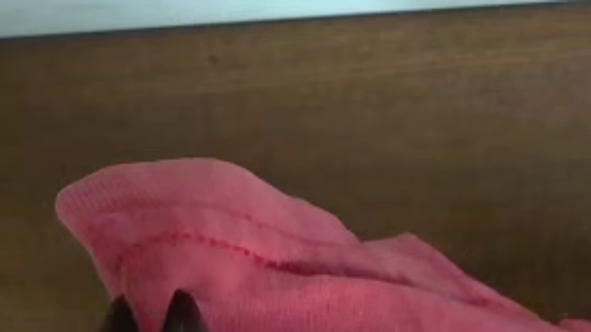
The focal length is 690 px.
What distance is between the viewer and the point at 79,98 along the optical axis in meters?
0.29

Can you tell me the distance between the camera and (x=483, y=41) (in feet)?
1.06

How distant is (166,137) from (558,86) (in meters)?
0.17

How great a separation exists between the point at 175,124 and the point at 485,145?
0.13m

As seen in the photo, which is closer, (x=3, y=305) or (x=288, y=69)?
(x=3, y=305)

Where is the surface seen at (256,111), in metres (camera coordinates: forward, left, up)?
(0.302, 0.018, 0.024)

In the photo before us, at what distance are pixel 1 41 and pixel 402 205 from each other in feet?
0.62

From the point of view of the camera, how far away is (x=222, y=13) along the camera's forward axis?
297mm

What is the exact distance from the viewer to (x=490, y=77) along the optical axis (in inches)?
12.63

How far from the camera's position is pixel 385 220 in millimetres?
301

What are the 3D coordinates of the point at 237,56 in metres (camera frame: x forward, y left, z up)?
(0.306, 0.027, 0.049)

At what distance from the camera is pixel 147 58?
0.30 metres

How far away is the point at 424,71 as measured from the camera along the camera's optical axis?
0.32 metres

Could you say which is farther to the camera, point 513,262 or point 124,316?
point 513,262

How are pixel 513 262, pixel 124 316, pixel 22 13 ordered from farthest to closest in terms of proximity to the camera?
pixel 513 262, pixel 22 13, pixel 124 316

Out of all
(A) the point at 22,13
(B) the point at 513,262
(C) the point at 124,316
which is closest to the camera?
(C) the point at 124,316

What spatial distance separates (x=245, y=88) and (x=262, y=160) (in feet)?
0.11

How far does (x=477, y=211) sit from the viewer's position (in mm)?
308

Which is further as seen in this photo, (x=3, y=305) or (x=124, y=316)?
(x=3, y=305)

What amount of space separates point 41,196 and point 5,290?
0.04 m

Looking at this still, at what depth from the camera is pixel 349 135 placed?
1.006ft

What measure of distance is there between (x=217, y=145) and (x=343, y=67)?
66mm

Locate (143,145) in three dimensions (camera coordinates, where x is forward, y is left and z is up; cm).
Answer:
(29.3, 6.6, 0.8)
